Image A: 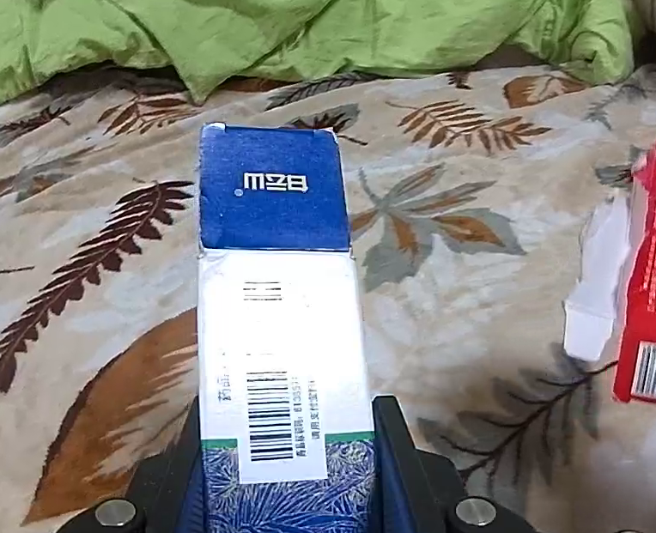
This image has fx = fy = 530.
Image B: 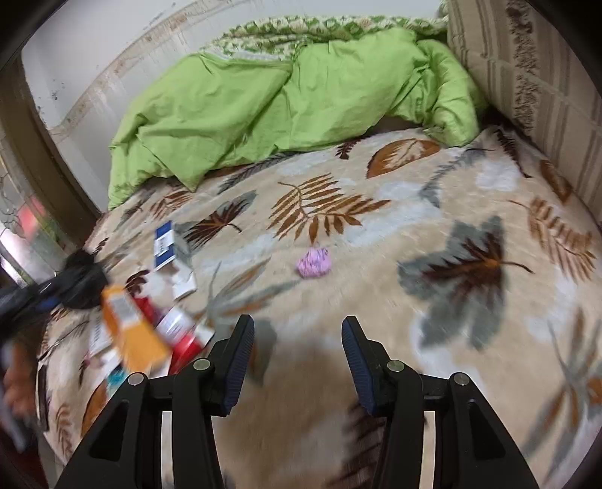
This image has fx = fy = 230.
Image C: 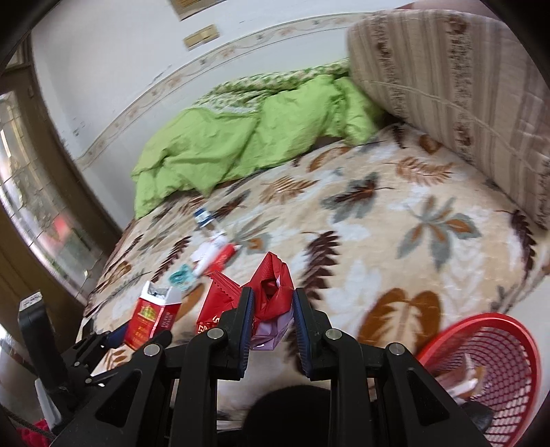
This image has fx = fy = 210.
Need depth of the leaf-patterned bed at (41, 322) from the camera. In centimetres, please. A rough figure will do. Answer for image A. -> 28cm.
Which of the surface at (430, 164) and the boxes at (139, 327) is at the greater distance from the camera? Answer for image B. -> The surface at (430, 164), it's more distant.
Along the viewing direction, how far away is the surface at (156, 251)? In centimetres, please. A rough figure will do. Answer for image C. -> The camera is 56cm from the surface at (156, 251).
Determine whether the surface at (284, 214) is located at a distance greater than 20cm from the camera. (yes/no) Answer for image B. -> yes
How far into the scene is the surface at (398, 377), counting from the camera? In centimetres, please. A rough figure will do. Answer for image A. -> 24cm from the camera.
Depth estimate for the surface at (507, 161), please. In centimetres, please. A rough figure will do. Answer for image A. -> Around 43cm.
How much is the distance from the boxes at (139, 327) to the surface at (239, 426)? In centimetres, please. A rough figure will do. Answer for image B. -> ~12cm
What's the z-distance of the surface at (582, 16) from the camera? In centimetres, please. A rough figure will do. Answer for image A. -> Its depth is about 64cm.
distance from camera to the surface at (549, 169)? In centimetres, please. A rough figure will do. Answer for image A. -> 42cm or so.
